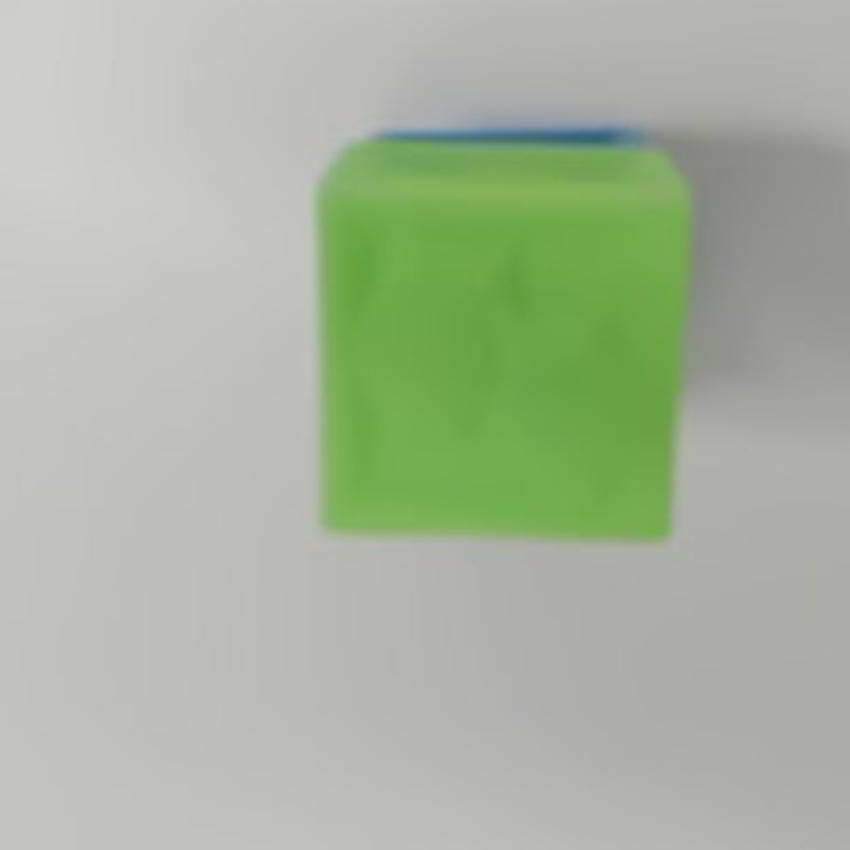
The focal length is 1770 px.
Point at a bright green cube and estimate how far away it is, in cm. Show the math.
Pixel: (505, 278)
Edges: (323, 339), (680, 339)
Apparent size = 680 - 323 = 357 px
Real size ~ 5.3 cm
Depth = focal length * real size / apparent size = 1770 * 5.3 / 357 = 26.3 cm
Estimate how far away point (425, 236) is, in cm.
25.9
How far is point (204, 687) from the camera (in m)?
0.394
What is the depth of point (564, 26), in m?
0.353
